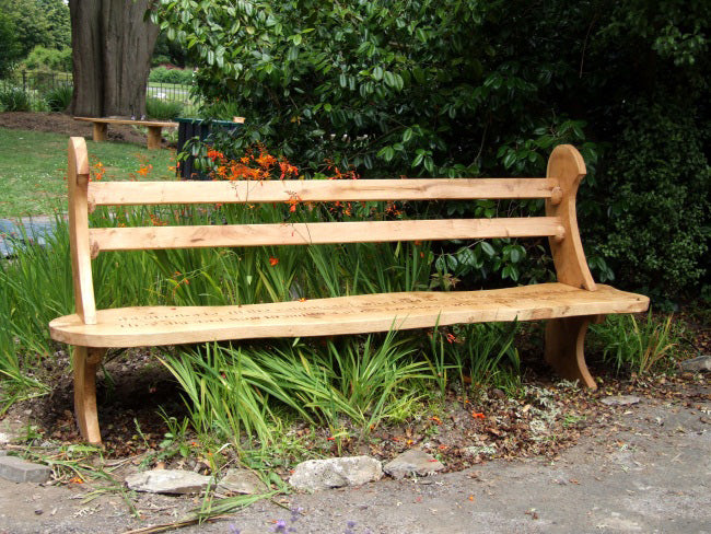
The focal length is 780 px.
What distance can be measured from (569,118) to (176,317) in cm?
292

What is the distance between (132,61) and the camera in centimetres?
1474

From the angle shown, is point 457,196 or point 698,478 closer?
point 698,478

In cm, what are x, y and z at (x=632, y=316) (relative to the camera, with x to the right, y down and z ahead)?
(147, 26, 412)

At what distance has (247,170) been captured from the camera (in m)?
3.77

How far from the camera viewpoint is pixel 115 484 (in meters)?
2.71

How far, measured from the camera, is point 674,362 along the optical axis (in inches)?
162

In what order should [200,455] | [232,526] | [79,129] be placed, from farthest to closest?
[79,129] → [200,455] → [232,526]

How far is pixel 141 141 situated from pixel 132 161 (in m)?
3.62

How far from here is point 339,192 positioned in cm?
353

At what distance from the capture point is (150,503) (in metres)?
2.60

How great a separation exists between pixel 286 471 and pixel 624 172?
2.76 meters

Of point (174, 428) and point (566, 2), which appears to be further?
point (566, 2)

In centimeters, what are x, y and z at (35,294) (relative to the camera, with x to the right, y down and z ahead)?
(-150, 13, 364)

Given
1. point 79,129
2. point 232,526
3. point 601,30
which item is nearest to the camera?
point 232,526

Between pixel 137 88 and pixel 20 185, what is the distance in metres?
7.57

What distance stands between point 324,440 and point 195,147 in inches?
101

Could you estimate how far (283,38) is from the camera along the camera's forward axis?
4.62m

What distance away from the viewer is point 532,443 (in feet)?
10.6

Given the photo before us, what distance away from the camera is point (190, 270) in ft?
11.9

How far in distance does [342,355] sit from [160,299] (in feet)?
3.12

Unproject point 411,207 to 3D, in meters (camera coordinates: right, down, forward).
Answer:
(0.34, -0.36, 4.76)
